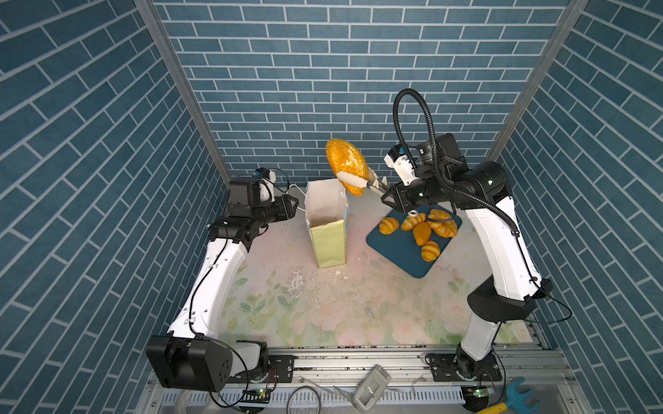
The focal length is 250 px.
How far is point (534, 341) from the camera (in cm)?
81.6
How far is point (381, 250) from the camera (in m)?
1.011
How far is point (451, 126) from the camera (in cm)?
103.0
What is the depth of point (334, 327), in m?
0.833
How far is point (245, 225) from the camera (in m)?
0.521
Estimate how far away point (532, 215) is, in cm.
89.6
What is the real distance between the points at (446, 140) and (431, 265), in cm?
62.9
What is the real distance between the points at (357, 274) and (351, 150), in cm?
48.1
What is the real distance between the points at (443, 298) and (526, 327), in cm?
26.5
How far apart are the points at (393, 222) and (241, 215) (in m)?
0.658
